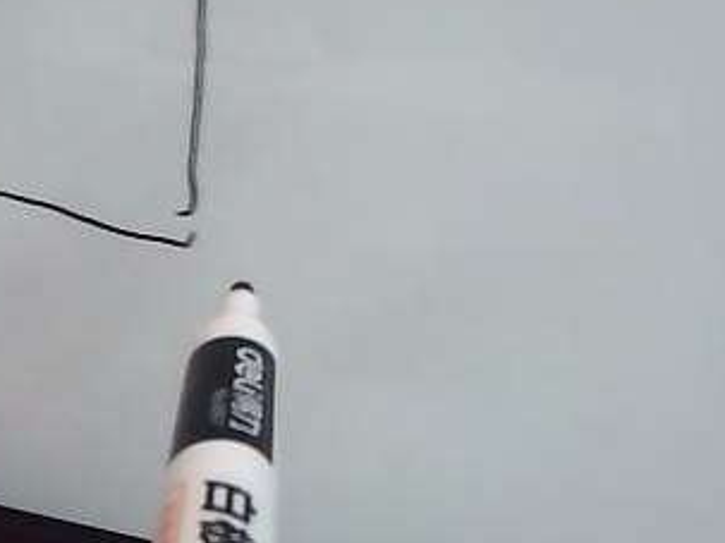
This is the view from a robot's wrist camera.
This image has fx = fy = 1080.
The photo places the rectangle at [34, 72] at a depth of 39 cm.
By my estimate, pixel [39, 386] is 46 cm from the camera.
Looking through the camera, the pen at [209, 508] is about 10 cm away.
